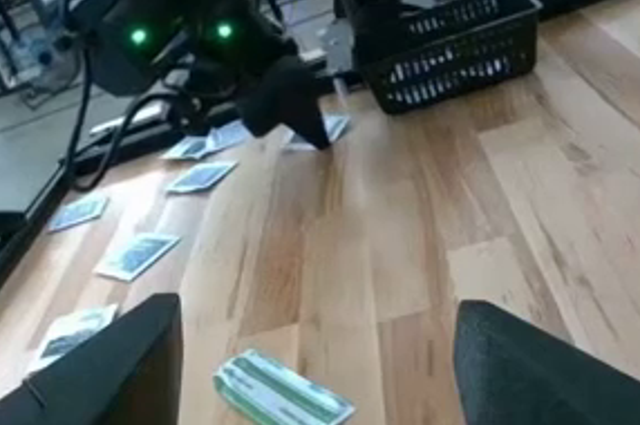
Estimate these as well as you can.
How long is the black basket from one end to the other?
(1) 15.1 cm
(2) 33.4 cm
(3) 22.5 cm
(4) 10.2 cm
(1) 15.1 cm
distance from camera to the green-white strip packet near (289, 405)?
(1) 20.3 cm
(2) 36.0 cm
(2) 36.0 cm
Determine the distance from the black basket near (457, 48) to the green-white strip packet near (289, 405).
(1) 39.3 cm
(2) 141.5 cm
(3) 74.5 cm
(1) 39.3 cm
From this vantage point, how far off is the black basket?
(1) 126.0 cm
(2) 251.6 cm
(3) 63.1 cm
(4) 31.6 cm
(3) 63.1 cm
